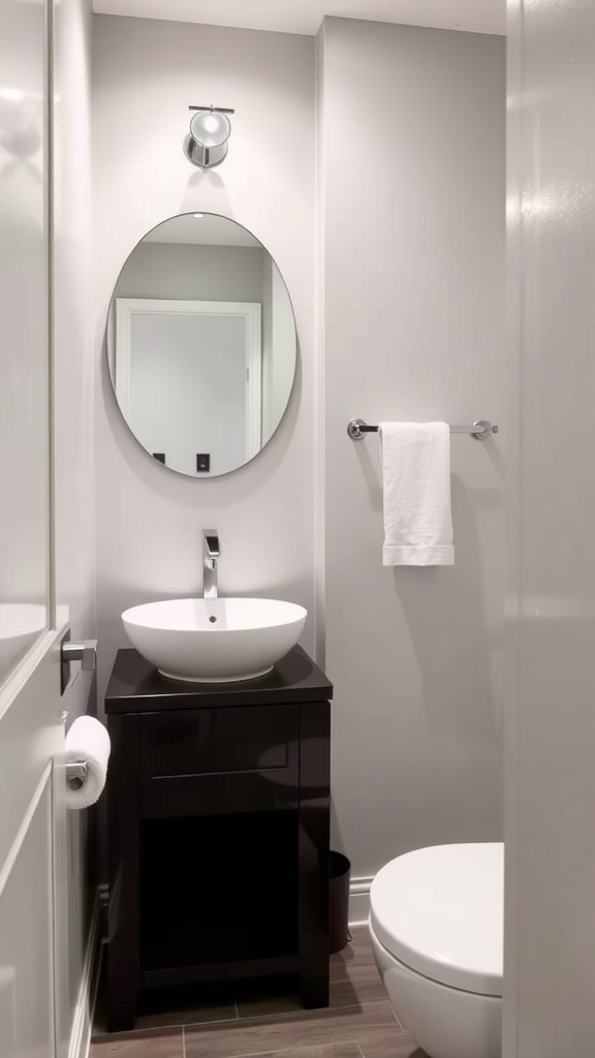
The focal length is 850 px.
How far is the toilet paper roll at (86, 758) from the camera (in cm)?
135.5
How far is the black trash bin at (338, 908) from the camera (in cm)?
227.5
